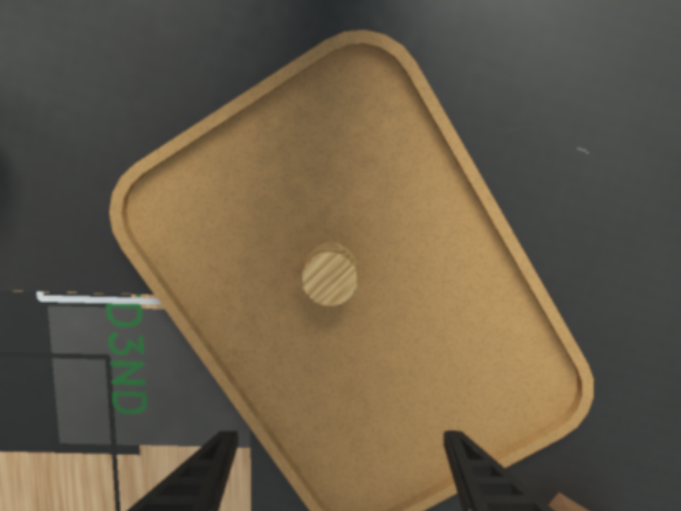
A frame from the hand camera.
### What's the camera depth reading for the cylinder at (x=329, y=274), in inches? No need to be exact.
Approx. 11 in

### What depth does the camera see the tray at (x=411, y=310) at, in inches? No need to be exact.
Approx. 12 in

### In three-dimensional space, how far apart are the surface at (x=515, y=326) and the tray at (x=411, y=310), in inches? No need to be exact.
Approx. 2 in

### What's the camera depth reading for the surface at (x=661, y=366), in inches? No need to be exact.
Approx. 12 in

### In the actual world, the surface at (x=540, y=197) is how far from the surface at (x=369, y=233), in inches? No need to be exact.
Approx. 4 in

